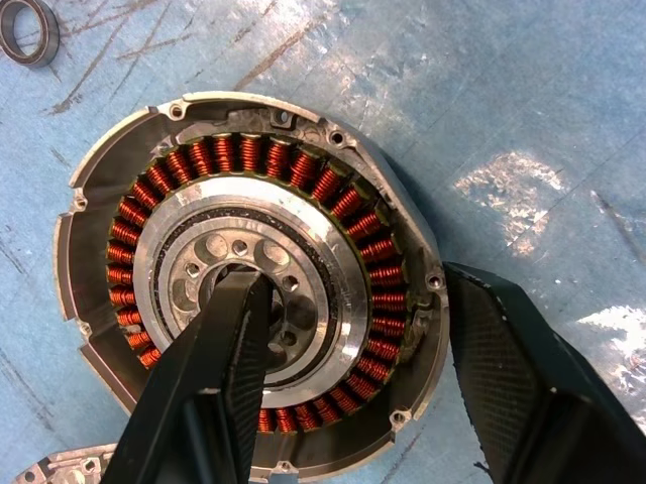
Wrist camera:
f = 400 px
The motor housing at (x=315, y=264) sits 92 millimeters from the camera.
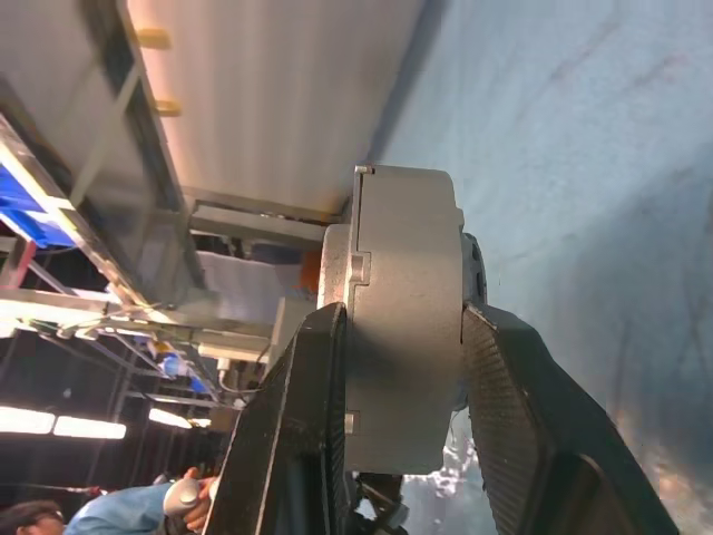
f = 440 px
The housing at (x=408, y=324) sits 94 millimeters from the camera.
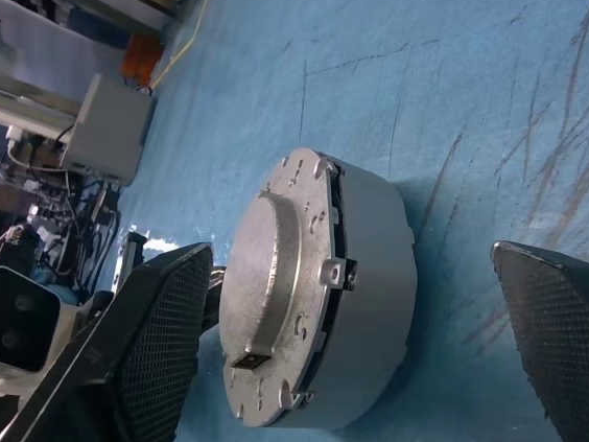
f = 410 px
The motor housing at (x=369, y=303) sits 101 millimeters from the camera.
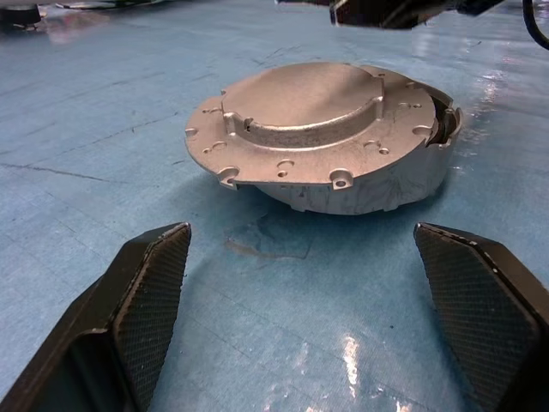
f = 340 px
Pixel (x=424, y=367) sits 90 millimeters from the camera.
